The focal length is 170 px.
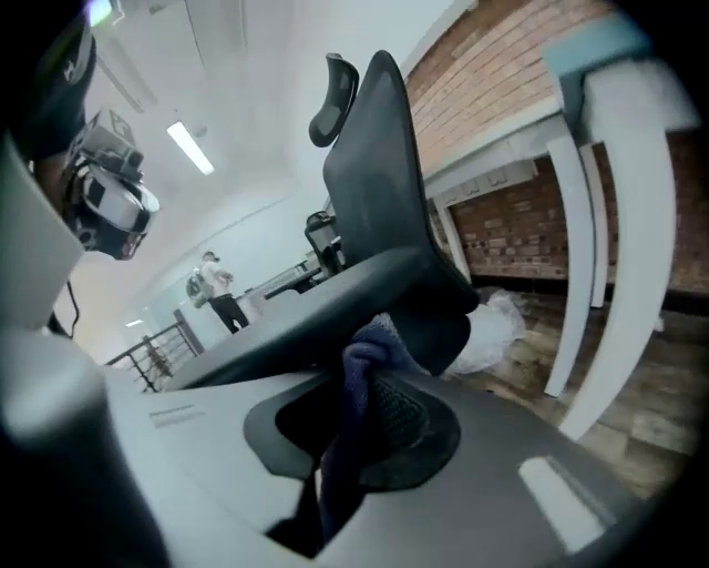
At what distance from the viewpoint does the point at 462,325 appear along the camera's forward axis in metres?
0.272

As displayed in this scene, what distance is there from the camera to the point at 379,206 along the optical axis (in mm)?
366

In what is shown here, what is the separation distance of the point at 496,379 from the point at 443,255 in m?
0.623

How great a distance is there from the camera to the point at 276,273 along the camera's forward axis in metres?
3.147

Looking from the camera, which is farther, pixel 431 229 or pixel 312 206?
pixel 312 206

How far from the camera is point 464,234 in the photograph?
3.142 feet

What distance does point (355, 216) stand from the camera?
1.611 feet

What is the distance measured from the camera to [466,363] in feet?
1.959

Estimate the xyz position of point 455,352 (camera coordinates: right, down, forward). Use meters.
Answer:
(0.169, 0.120, 0.254)

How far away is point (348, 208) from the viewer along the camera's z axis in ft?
1.691

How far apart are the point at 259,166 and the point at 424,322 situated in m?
4.177

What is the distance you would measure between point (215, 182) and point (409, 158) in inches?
166.78

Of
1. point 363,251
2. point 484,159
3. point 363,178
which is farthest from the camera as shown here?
point 363,251

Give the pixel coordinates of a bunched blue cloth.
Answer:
(357, 367)

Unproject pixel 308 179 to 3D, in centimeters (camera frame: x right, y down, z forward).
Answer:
(-81.9, -171.2, 244.7)

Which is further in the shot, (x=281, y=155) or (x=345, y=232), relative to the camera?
(x=281, y=155)

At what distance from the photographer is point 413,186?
0.839 ft

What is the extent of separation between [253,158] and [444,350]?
416.5cm
